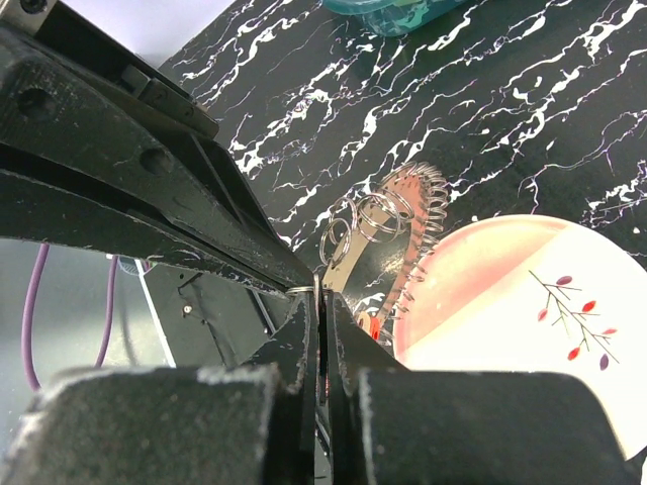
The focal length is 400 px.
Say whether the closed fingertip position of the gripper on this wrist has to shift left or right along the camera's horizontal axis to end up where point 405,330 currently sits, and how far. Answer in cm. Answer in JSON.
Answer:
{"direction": "right", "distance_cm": 7.3}

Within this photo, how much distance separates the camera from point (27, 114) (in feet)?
0.301

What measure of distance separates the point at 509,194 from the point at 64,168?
35.4cm

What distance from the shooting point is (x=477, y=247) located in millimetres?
355

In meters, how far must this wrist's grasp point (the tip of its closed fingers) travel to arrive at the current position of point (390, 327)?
0.242

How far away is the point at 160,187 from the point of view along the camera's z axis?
0.398 feet

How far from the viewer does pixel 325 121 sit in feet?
1.519

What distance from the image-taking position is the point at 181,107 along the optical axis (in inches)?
6.00

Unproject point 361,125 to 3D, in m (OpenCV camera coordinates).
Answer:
(0.038, -0.136, 0.443)

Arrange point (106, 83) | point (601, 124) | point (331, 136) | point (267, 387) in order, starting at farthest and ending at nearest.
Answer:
point (331, 136)
point (601, 124)
point (106, 83)
point (267, 387)

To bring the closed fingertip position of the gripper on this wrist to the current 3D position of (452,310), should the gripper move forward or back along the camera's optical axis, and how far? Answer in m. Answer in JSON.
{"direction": "forward", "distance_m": 0.202}

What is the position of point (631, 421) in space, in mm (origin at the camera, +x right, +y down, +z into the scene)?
(222, 128, 286)

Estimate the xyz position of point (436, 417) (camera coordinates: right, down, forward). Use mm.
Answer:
(9, 14, 31)

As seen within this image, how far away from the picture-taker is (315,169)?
452mm

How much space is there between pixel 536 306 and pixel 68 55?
1.134ft

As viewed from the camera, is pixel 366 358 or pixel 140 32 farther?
pixel 140 32

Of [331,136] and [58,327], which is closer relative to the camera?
[331,136]

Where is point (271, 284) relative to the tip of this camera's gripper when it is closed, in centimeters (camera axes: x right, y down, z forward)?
(-2.0, -0.5, 0.4)

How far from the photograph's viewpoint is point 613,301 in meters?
0.308

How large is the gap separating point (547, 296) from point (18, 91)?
35.5cm

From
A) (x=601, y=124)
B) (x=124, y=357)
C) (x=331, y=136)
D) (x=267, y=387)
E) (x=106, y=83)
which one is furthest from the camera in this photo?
(x=124, y=357)

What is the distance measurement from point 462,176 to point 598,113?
128 mm

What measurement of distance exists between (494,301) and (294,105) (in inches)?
12.70

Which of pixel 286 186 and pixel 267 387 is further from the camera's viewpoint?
pixel 286 186

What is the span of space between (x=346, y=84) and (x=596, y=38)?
0.251 meters

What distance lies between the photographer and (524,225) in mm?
343

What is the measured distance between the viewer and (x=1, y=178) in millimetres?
99
